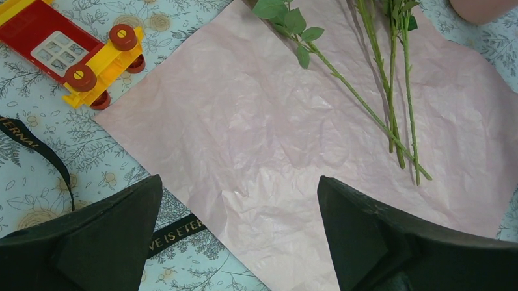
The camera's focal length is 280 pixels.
I'm trying to figure out the layout here. Is the black ribbon located at (11, 126) on the left or the right of the stem located at (315, 50) in the photo?
Left.
The paper located at (241, 124) is fixed in place; which horizontal direction should the black ribbon located at (11, 126) be shifted to reach it?
Right.
Moving 68 cm along the pointing direction, do the gripper's fingertips undershoot the stem located at (315, 50)? (yes/no)
No.
If the robot picked up the paper located at (241, 124) and carried it over to the stem located at (315, 50), would it move up or down in the image?
Up.
quick one: in the image, would the stem located at (315, 50) go down or up to get to the black ribbon located at (11, 126)?
Down.
